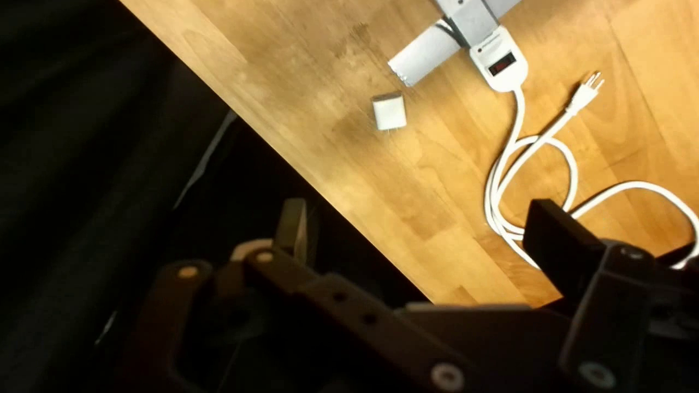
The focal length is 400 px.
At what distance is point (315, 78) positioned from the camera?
0.553 m

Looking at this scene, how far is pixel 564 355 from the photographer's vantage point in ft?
0.235

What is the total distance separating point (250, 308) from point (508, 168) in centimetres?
55.6

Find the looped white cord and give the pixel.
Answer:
(517,114)

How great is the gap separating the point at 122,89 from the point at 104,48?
0.188ft

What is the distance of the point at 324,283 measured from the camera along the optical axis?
0.311ft

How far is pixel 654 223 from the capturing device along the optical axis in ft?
2.102

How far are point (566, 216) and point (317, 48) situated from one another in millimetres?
458

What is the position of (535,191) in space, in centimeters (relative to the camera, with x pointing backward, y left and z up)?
(-62.4, -28.6, 1.0)

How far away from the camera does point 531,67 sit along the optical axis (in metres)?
0.522

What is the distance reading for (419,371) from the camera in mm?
68

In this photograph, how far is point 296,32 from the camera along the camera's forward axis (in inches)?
20.55

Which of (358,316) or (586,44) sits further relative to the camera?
(586,44)

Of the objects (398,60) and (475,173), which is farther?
(475,173)

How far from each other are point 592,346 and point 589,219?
66.6 cm

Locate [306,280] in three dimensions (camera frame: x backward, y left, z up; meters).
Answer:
(-0.099, 0.011, -0.020)

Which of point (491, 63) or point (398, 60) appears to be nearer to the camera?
point (491, 63)

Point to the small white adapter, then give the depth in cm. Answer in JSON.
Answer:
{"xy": [389, 112], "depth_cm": 54.3}

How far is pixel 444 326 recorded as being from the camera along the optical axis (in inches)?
3.52
